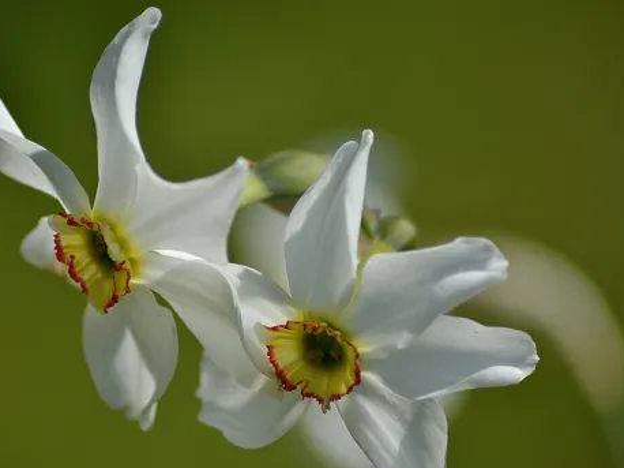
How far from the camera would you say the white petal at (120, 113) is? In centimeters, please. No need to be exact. 19
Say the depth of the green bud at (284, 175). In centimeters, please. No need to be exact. 21
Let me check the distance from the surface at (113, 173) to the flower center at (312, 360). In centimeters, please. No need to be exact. 4
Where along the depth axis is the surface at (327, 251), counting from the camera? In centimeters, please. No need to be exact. 19
